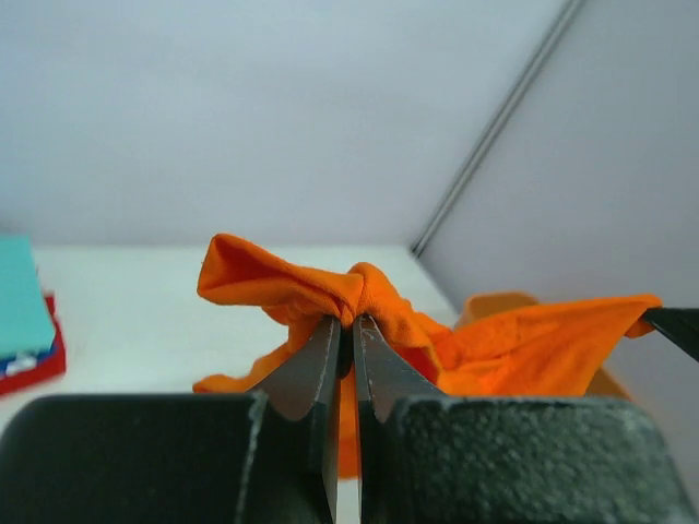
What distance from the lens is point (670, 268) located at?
0.783 meters

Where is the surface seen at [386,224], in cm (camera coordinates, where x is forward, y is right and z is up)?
(116.9, 11.6, 13.5)

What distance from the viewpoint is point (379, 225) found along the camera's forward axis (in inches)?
45.54

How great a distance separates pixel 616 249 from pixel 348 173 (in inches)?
23.23

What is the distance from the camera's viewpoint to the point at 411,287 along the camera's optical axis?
110.1cm

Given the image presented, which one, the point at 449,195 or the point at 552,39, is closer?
the point at 552,39

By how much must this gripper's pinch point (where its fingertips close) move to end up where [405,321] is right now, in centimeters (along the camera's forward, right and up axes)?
(0.2, 2.4, 0.0)

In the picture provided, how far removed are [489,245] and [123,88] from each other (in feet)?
2.901

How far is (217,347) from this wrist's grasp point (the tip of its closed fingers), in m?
0.626

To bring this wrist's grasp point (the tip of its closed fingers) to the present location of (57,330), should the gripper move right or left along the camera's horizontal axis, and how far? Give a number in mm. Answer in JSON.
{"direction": "left", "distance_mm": 404}

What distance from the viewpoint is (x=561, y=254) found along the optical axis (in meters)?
0.959

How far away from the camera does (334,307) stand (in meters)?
0.135

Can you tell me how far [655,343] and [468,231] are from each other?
51.6 cm

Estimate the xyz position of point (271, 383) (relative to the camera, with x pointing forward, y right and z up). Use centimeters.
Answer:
(8.4, -1.4, -2.1)

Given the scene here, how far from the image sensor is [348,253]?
1.107 meters

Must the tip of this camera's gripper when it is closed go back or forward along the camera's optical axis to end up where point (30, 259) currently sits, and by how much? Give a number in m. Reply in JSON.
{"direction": "forward", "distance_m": 0.466}

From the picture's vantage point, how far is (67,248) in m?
0.763

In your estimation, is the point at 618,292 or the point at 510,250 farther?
the point at 510,250

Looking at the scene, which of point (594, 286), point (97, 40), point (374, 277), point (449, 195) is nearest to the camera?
point (374, 277)

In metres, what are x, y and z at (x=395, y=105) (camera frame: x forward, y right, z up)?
(0.883, 0.110, 0.351)

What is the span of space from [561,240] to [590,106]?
290 mm

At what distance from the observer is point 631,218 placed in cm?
83.5

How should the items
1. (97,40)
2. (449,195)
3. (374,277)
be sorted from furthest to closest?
1. (449,195)
2. (97,40)
3. (374,277)

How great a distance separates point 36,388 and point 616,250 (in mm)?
1040

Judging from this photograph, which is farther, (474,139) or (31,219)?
(474,139)

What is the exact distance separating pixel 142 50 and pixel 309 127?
317mm

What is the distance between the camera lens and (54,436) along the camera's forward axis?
0.032 meters
